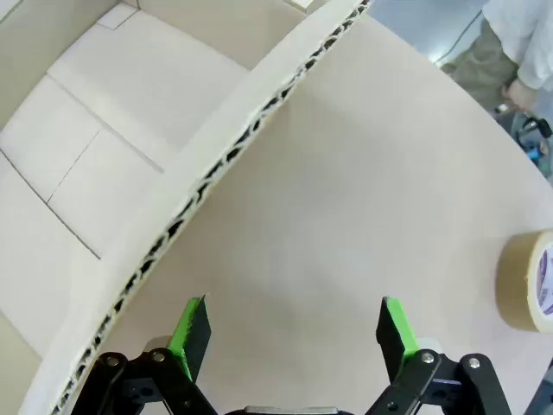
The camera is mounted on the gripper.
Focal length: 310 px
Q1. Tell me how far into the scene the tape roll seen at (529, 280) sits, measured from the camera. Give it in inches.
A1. 8.9 in

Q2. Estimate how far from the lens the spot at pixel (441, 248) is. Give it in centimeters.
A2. 27.1 cm

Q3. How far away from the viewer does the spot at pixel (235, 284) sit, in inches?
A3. 9.7 in

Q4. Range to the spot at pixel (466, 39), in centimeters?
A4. 145.9 cm

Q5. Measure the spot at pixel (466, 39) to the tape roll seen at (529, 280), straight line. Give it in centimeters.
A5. 191.0 cm

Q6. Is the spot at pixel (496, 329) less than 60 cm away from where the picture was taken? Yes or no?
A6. yes

